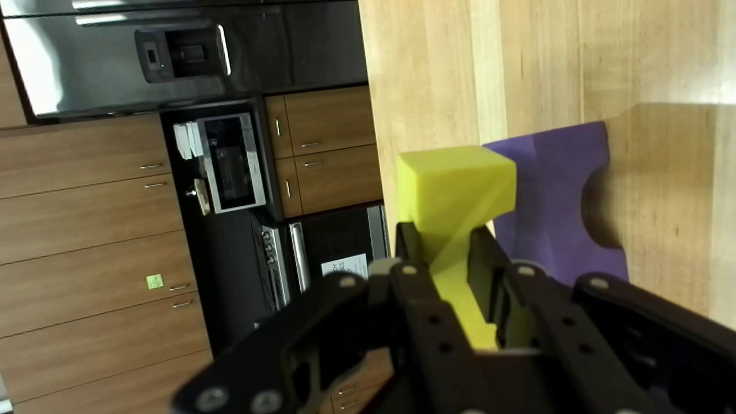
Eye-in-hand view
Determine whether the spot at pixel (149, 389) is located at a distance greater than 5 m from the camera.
No
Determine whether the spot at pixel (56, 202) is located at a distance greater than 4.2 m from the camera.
No
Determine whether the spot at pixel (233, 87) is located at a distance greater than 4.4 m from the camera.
No
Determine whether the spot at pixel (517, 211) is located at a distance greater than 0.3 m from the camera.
No
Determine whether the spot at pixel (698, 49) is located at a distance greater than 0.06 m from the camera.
Yes
